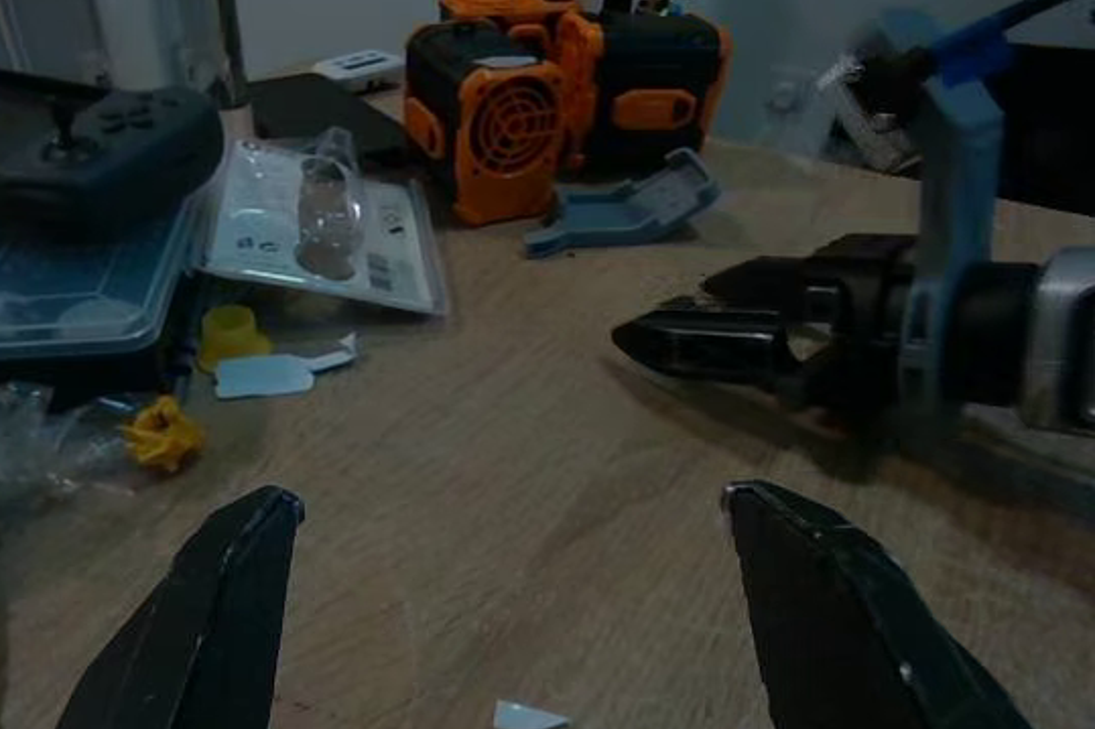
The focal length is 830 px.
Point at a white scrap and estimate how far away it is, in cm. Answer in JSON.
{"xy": [514, 719], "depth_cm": 21.3}
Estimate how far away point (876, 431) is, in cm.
30.9
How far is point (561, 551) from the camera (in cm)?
25.9
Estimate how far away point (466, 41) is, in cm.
42.7
